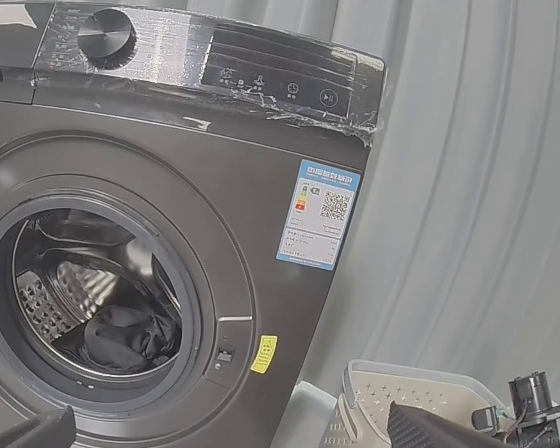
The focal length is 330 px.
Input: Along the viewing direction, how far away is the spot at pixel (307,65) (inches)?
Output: 12.8 in
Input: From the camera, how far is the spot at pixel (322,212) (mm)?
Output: 358 mm
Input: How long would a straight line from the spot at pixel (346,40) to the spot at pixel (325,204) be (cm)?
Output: 72.2 cm
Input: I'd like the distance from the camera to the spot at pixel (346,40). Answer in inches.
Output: 34.1 in
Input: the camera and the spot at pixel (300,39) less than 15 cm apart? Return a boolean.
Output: false
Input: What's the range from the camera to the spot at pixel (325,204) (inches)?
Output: 14.0 in
